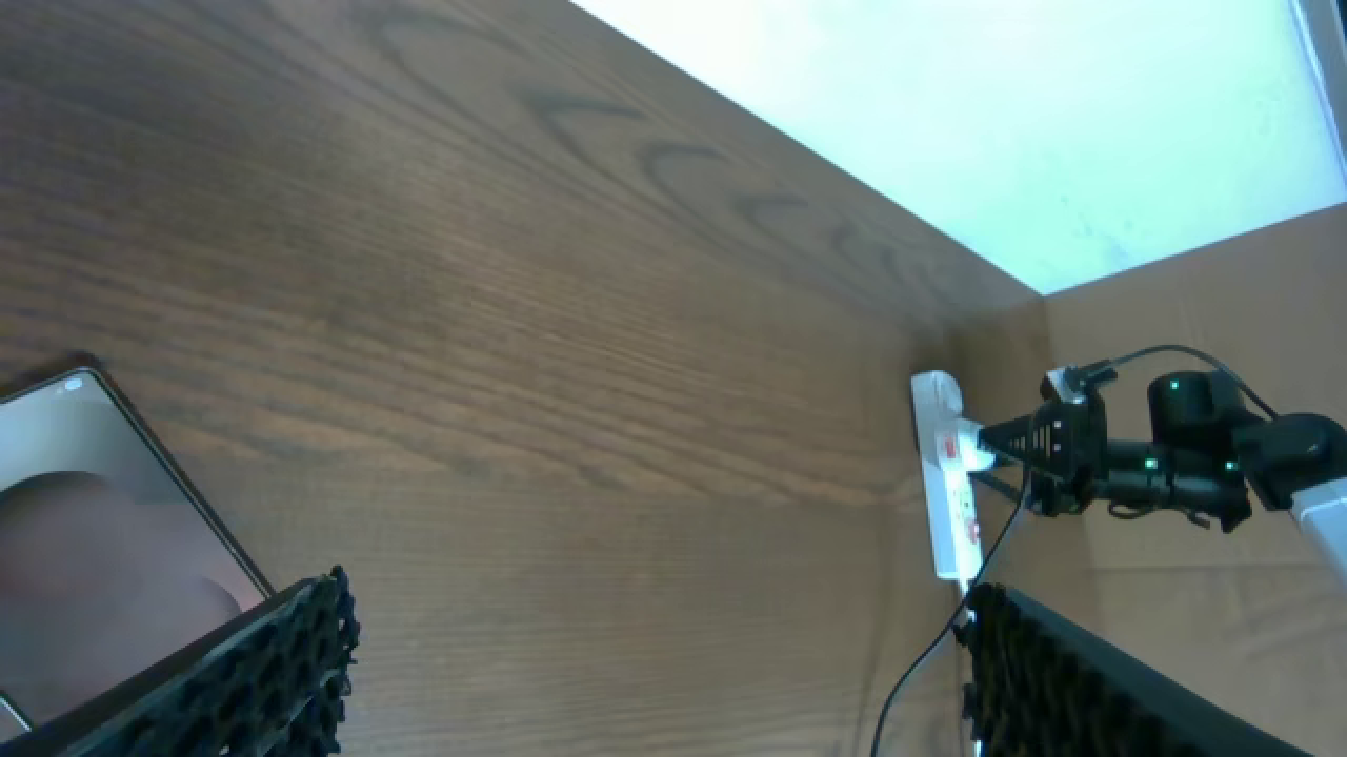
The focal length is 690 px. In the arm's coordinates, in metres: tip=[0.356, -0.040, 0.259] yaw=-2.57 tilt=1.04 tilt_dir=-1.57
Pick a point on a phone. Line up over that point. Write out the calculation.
Phone: pixel (129, 575)
Going straight down, the gripper lands at: (238, 623)
Offset right in the picture ≈ -0.041 m
Offset up in the picture ≈ 0.017 m
Picture right, in the arm's axes = (cos(yaw), sin(yaw)) = (cos(-2.57), sin(-2.57)) = (-0.841, -0.541)
Picture up, in the arm's axes = (-sin(yaw), cos(yaw)) = (0.541, -0.841)
Move = offset right · picture right + offset up · picture up = -0.041 · (-0.841, -0.541) + 0.017 · (0.541, -0.841) = (0.044, 0.008) m
New position = tip + move = (0.356, -0.040) + (0.044, 0.008) = (0.400, -0.032) m
Length of the move = √(0.044² + 0.008²) = 0.045 m
Lined up to begin with (within 0.02 m)? 0.045 ≥ 0.02, so no
